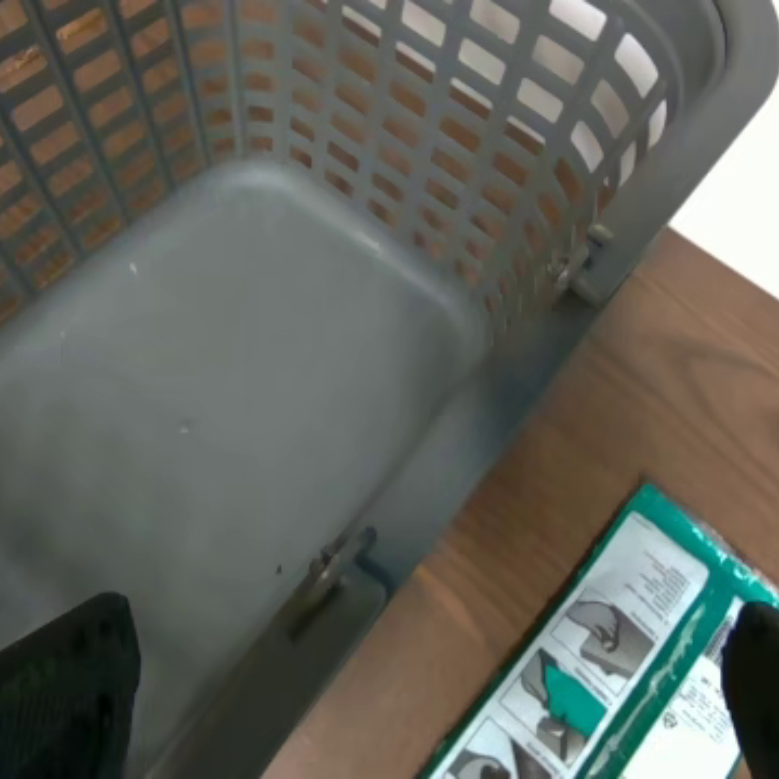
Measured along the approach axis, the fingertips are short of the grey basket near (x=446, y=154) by 14 in.
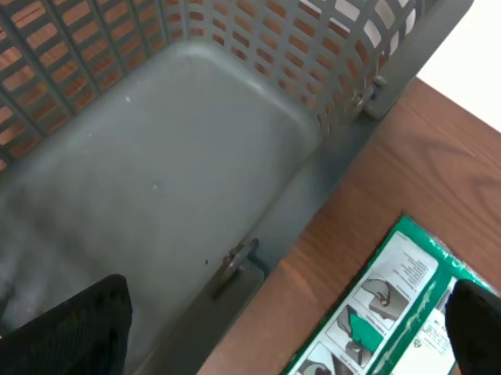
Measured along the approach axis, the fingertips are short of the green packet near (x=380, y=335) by 8 in.
